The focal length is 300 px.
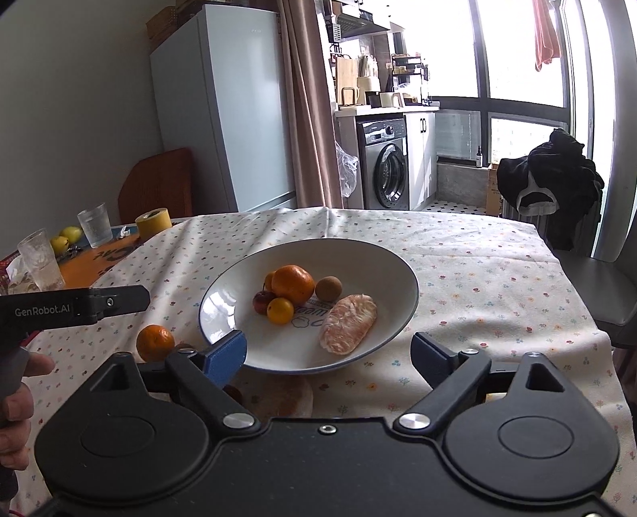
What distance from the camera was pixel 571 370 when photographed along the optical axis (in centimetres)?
17.0

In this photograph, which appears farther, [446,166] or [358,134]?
[446,166]

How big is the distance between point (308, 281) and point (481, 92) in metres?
2.699

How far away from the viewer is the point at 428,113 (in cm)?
224.1

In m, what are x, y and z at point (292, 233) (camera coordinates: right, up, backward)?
(-0.043, 0.042, -0.495)

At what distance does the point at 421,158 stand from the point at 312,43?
1.481 metres

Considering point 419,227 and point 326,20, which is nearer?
point 419,227

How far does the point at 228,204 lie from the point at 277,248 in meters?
0.828

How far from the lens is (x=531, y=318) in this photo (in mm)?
238

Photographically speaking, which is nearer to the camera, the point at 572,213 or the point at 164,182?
the point at 572,213

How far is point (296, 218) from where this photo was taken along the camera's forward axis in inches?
21.05

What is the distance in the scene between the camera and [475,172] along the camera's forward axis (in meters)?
2.317

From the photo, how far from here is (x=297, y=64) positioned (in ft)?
3.569

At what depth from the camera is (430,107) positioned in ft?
7.121

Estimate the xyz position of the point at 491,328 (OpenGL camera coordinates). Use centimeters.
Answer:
(15.9, -6.4, -23.8)

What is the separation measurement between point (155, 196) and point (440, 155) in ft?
8.194

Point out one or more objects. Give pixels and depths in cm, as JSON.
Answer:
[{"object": "small yellow-orange fruit", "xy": [279, 310], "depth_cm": 27.6}, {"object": "peeled citrus", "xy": [349, 323], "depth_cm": 25.0}, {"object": "kiwi", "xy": [329, 288], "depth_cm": 29.9}, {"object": "white bowl", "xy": [403, 267], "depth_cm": 28.9}]

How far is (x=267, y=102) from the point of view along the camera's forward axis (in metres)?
1.091
